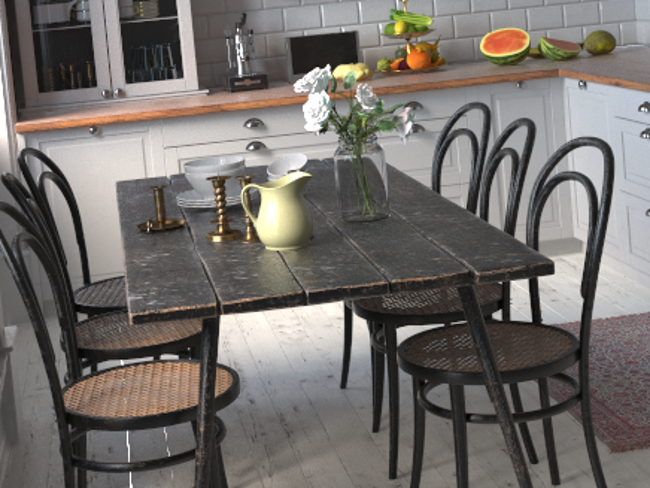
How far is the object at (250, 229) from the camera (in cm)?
329.0
